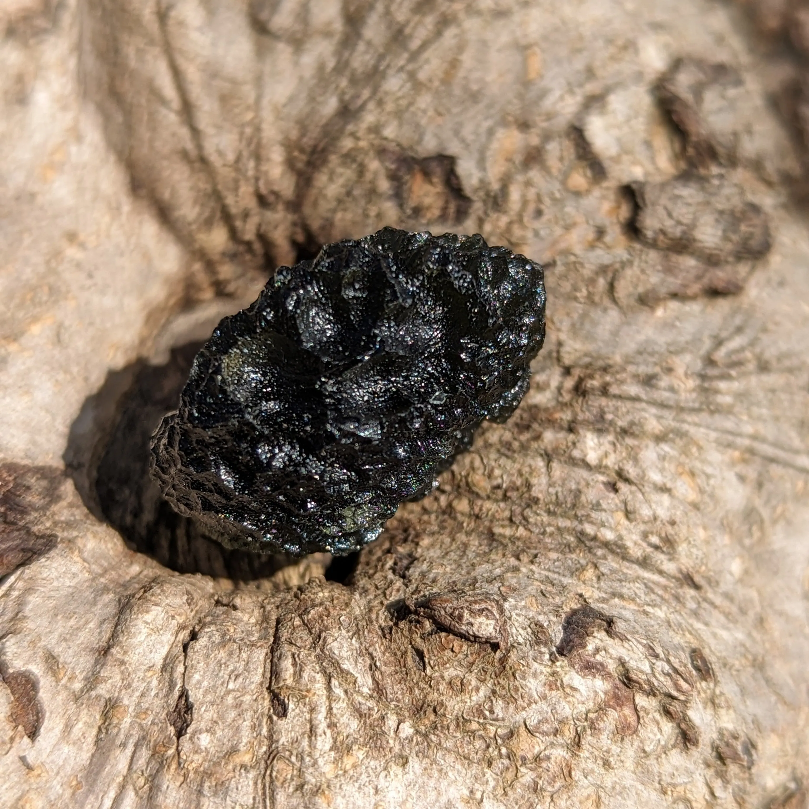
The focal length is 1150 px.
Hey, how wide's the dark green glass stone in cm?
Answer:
~1.7 centimeters.
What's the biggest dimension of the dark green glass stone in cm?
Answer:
~2.8 centimeters.
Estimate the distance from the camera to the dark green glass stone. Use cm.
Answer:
~7.3 centimeters.
